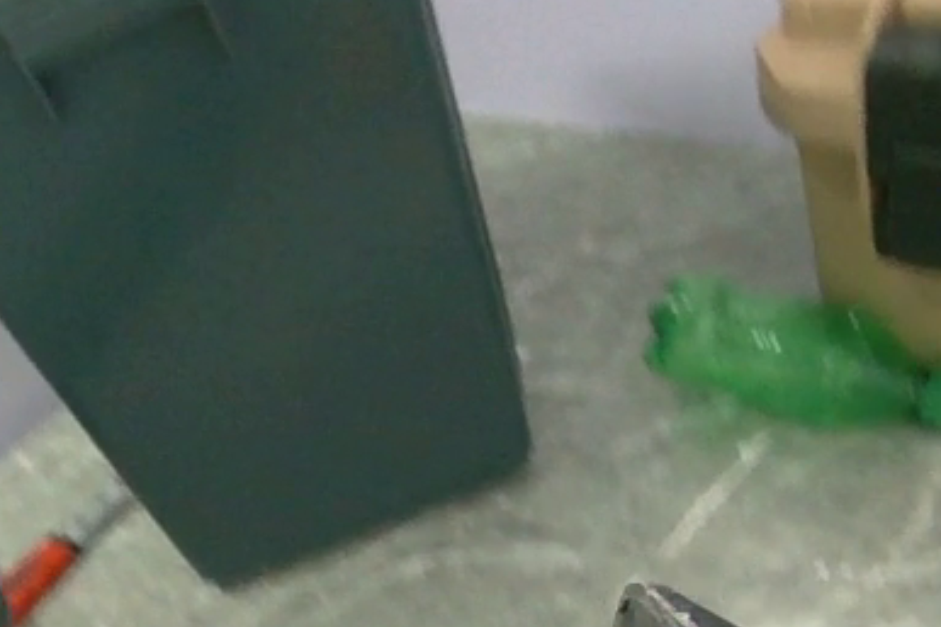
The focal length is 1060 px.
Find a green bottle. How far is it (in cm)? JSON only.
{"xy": [801, 358], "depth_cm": 54.0}
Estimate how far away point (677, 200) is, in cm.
76.1
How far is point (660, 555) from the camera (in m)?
0.53
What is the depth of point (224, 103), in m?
0.43
